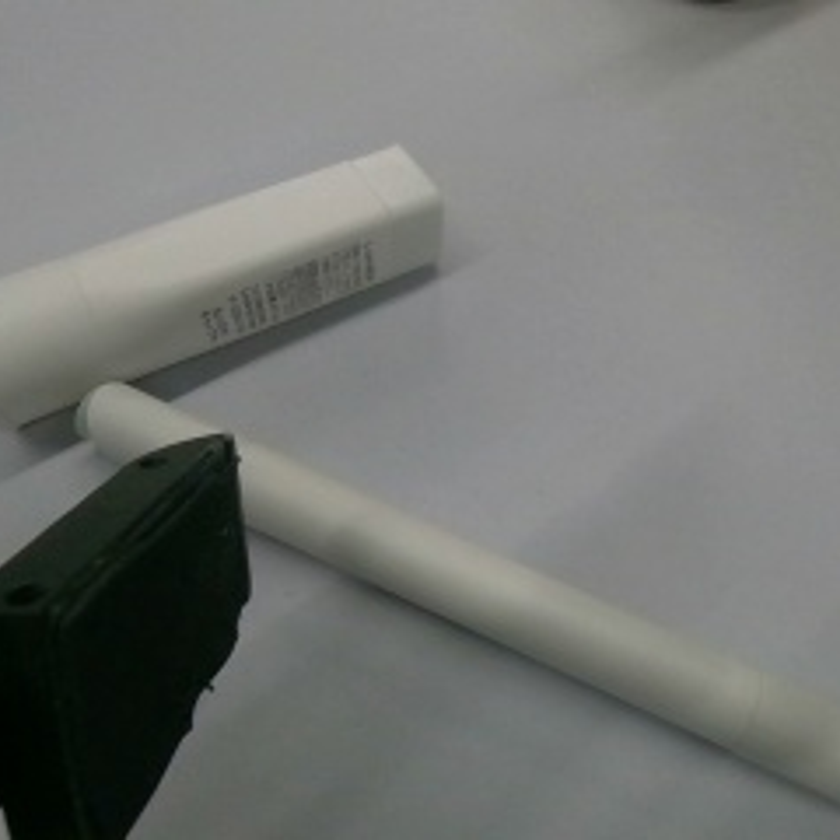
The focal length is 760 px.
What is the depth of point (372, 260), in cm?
15.1
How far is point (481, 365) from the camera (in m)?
0.153
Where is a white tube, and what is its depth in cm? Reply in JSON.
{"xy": [82, 323], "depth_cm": 12.6}
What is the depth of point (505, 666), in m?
0.122
